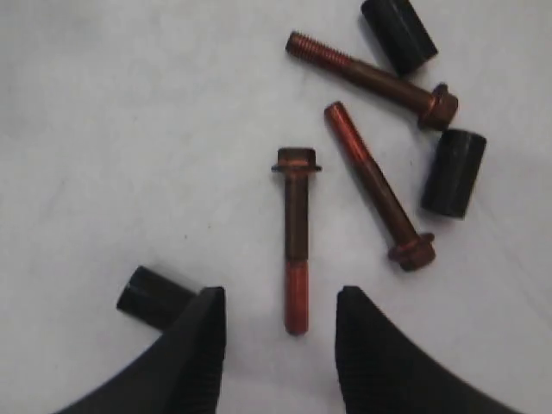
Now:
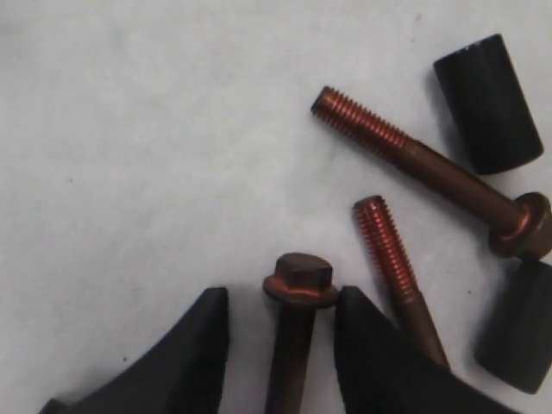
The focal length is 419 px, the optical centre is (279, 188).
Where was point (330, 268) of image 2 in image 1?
[313, 151]
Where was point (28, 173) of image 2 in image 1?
[103, 115]
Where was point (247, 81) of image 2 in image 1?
[239, 36]
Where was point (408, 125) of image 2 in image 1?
[350, 51]
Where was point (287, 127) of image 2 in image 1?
[271, 64]
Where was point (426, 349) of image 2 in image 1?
[384, 197]
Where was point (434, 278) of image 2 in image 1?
[385, 155]
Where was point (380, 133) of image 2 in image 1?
[332, 57]
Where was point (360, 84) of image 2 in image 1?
[315, 29]
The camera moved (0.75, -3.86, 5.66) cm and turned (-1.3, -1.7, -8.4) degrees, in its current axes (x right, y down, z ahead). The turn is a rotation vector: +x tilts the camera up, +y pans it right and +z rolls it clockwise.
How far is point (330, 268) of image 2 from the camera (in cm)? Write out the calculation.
Same point in image 1: (313, 151)
Lens distortion: small
Corrected for the turn = (313, 151) rotated by (1.3, 1.7, 8.4) degrees = (331, 148)
Shift in y = 148 - 268 = -120 px
Pixels from centre = 148 - 188 = -40 px
Depth = (focal length * move down - pixels from centre * move ahead) / shift = (419 * (-3.86) - (-40) * 5.66) / (-120) = (-1617.34 - (-226.4)) / (-120) = -1390.94 / (-120) = 11.6 cm
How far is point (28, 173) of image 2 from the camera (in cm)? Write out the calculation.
Same point in image 1: (103, 115)
Lens distortion: small
Corrected for the turn = (103, 115) rotated by (1.3, 1.7, 8.4) degrees = (130, 82)
Shift in x = 130 - 28 = 102 px
Pixels from centre = 130 - 279 = -149 px
Depth = (focal length * move right - pixels from centre * move ahead) / shift = (419 * 0.75 - (-149) * 5.66) / 102 = (314.25 - (-843.34)) / 102 = 1157.59 / 102 = 11.3 cm
